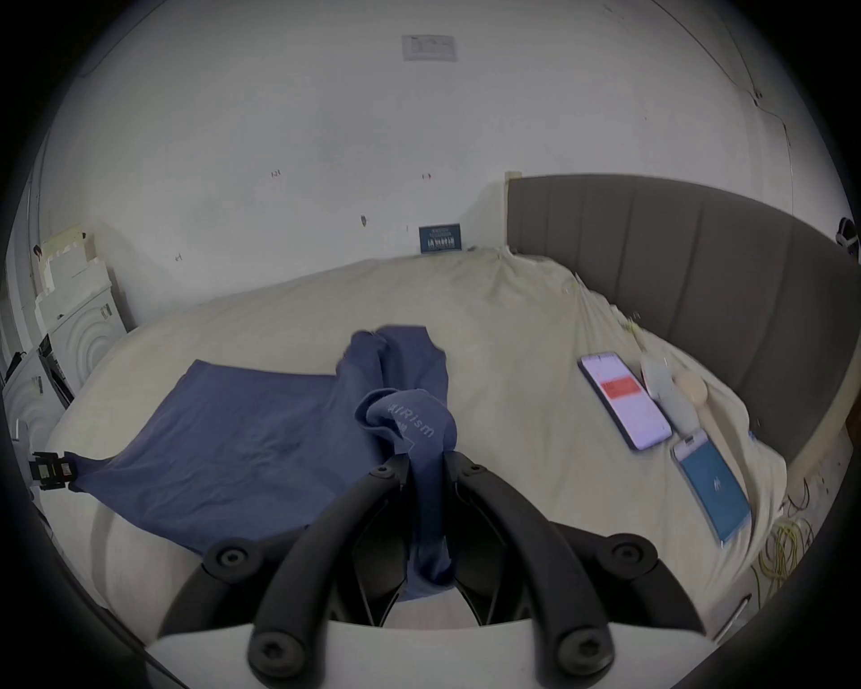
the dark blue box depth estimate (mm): 1030
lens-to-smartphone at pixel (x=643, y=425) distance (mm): 230
